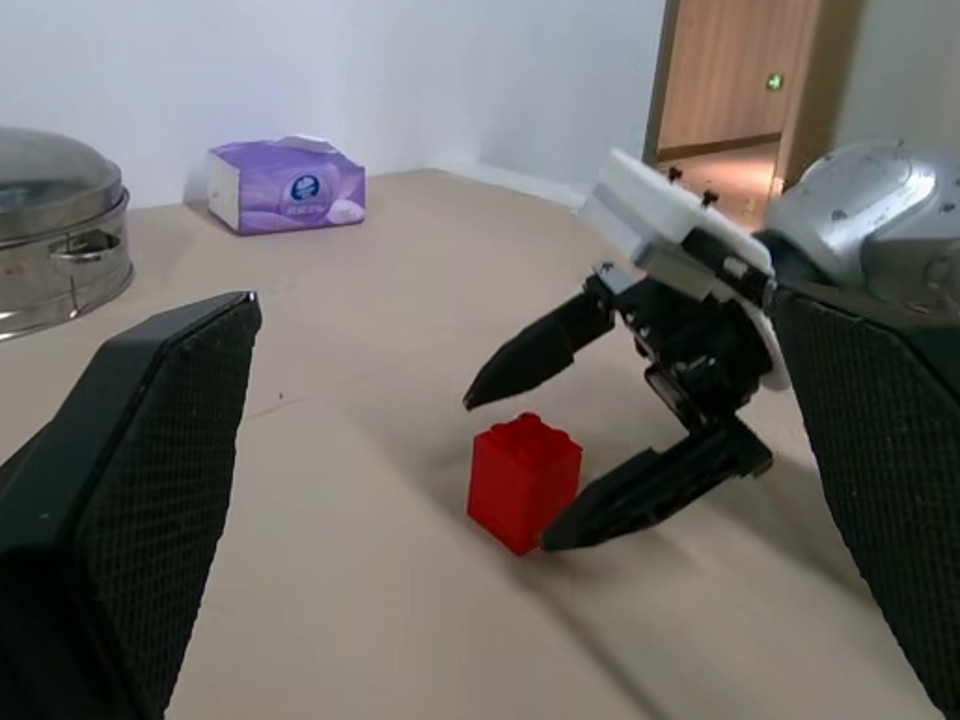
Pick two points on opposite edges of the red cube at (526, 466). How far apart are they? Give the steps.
Actual size ≈ 4.8 cm
Edges: (480, 523), (556, 429)
Size in pixels = √((556 - 480)² + (523 - 429)²) = 121 px
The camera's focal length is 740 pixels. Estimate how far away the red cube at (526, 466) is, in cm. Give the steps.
Distance from the camera = focal length × actual size / size in pixels = 740 × 4.8 / 121 = 29.4 cm
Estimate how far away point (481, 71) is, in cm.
96.6
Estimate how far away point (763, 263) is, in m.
0.239
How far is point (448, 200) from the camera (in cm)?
80.2
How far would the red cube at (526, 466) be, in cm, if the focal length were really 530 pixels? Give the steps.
Distance from the camera = focal length × actual size / size in pixels = 530 × 4.8 / 121 = 21.0 cm
